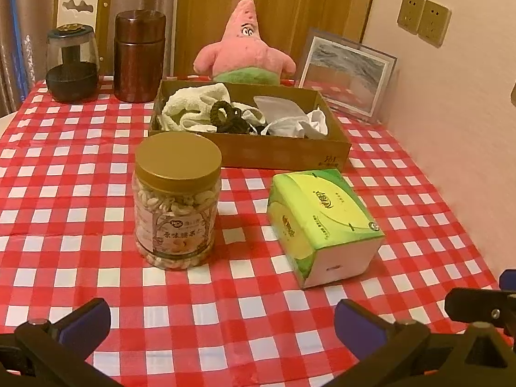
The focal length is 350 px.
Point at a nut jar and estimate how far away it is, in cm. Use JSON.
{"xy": [176, 184], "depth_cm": 33.3}
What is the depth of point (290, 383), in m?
0.318
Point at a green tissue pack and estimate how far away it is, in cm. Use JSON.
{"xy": [328, 235], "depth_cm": 35.9}
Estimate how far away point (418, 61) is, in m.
0.611
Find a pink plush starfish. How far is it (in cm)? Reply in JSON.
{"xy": [240, 57], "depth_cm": 68.0}
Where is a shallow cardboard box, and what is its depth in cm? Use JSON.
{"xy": [284, 153], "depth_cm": 55.6}
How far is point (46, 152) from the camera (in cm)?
55.3
